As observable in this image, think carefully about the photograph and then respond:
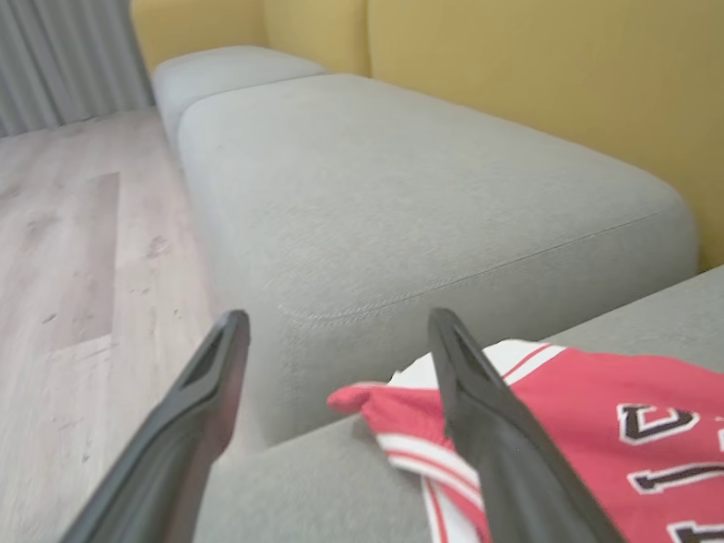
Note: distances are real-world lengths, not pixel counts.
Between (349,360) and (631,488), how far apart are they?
0.260 m

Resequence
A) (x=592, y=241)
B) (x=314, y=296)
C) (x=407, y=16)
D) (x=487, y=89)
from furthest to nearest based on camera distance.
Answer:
(x=407, y=16) > (x=487, y=89) > (x=592, y=241) > (x=314, y=296)

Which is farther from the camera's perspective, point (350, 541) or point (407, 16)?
point (407, 16)

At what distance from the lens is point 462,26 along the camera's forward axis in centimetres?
95.5

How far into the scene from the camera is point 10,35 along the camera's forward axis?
8.360 ft

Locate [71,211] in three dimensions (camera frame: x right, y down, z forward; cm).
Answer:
(-105.5, -21.9, 157.4)

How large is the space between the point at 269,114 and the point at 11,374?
0.758 meters

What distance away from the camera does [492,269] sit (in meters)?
0.468

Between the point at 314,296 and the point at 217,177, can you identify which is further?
the point at 217,177

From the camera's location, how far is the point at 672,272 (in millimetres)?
553

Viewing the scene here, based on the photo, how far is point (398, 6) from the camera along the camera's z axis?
115.1 cm

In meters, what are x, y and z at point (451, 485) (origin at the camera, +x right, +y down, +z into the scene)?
(0.042, 0.100, 0.208)

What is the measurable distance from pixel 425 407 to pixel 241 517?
4.44 inches

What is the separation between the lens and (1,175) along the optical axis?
2.037 metres

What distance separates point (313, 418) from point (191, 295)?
2.371 ft

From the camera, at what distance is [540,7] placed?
0.766 metres

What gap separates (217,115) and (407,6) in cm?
53.8

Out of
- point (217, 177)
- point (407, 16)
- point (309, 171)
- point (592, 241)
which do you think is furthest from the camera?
point (407, 16)

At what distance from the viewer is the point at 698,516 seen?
0.192m

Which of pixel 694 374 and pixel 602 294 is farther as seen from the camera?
pixel 602 294

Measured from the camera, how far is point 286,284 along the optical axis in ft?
1.496

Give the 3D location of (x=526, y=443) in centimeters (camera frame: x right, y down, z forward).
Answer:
(2.6, 2.7, 7.1)

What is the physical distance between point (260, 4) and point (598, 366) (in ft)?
8.148
